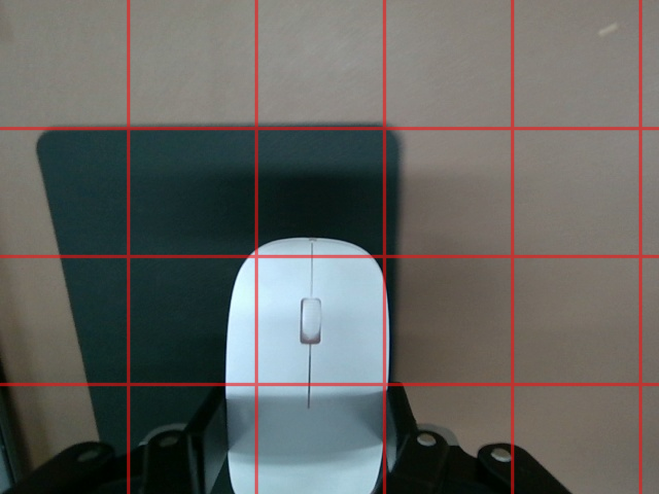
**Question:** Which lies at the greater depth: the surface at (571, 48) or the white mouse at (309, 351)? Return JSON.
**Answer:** {"result": "surface at (571, 48)"}

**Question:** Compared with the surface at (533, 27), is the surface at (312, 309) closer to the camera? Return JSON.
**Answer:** {"result": true}

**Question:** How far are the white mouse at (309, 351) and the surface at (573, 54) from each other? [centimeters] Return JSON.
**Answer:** {"result_cm": 17.2}

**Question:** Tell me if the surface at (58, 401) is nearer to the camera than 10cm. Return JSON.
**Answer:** {"result": false}

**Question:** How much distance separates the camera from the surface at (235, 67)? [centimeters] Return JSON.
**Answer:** {"result_cm": 17.0}

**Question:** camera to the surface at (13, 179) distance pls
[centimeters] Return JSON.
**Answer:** {"result_cm": 17.8}

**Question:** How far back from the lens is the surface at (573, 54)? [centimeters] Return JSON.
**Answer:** {"result_cm": 17.5}

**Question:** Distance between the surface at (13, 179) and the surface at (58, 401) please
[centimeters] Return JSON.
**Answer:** {"result_cm": 11.7}

